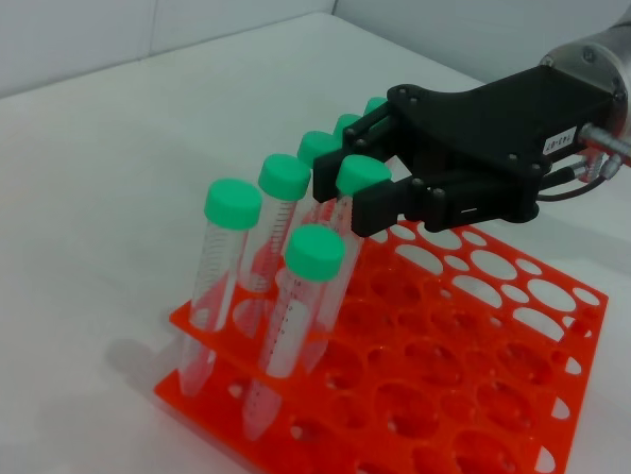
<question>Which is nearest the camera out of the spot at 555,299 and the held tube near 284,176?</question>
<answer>the held tube near 284,176</answer>
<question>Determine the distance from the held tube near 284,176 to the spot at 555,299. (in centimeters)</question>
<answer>approx. 27 centimeters</answer>
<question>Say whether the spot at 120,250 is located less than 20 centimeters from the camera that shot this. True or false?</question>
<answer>false</answer>
